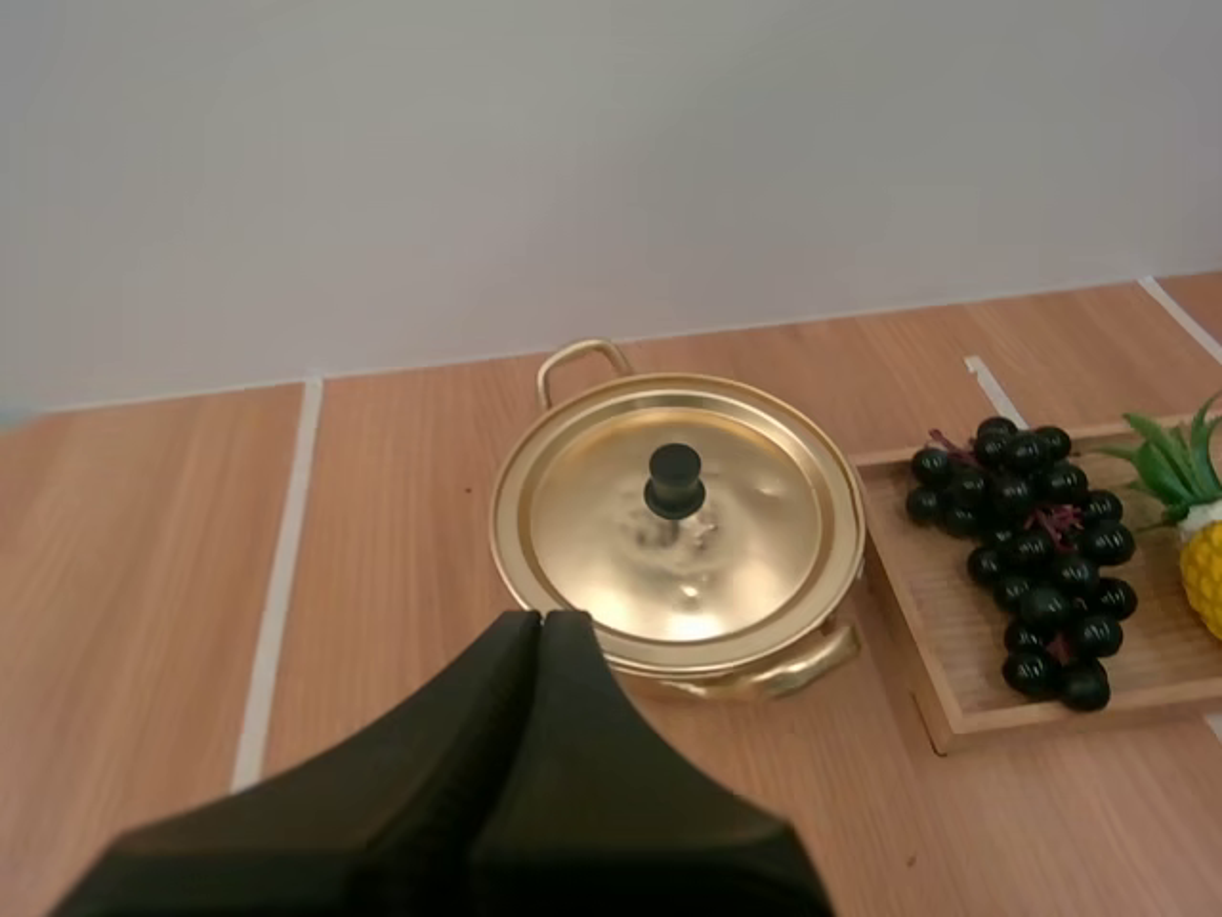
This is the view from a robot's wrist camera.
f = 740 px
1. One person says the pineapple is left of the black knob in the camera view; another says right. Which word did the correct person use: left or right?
right
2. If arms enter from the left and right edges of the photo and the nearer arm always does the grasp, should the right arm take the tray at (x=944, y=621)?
yes
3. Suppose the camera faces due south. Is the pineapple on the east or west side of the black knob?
west
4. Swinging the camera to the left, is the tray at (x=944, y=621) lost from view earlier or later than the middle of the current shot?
earlier
